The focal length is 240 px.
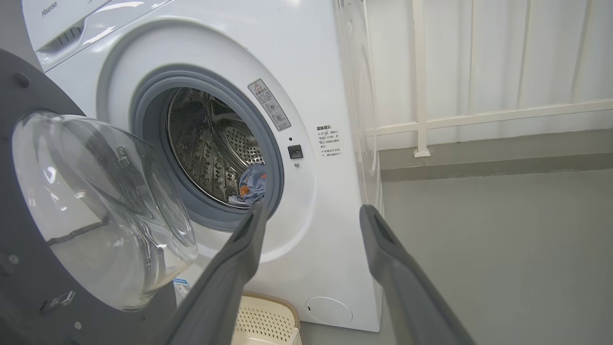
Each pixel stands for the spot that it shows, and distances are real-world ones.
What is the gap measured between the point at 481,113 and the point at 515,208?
0.396 meters

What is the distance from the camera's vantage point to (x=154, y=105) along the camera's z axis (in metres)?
0.415

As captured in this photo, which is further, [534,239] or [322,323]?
[534,239]

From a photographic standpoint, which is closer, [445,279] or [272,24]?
[272,24]

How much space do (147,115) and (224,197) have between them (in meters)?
0.268

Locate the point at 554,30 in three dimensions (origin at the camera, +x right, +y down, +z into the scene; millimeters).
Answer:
(851, -489, 756)

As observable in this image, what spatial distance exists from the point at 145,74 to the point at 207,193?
11.08 inches

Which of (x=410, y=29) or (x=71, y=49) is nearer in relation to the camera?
(x=71, y=49)

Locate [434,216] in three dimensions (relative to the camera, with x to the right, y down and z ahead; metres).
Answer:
(0.432, 0.151, 0.795)

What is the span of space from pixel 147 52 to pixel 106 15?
0.079 meters

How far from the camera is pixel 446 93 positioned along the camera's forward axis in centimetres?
93.5

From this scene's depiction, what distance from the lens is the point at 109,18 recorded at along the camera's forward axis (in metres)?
0.335

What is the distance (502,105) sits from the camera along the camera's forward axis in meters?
0.898

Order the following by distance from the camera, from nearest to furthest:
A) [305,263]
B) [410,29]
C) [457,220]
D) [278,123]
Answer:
[278,123], [305,263], [457,220], [410,29]

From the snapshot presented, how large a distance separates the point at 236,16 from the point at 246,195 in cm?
36.0

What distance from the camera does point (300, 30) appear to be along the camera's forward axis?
0.274 meters

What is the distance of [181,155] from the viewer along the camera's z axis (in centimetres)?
55.5

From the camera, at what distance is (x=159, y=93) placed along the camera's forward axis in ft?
1.265

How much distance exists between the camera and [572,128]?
0.914 metres

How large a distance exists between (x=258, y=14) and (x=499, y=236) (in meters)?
0.799

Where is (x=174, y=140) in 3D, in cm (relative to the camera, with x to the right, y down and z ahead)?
(-29.9, -7.1, 52.0)

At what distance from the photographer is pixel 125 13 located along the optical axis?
325 millimetres

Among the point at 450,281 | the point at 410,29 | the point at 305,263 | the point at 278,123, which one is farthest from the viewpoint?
the point at 410,29
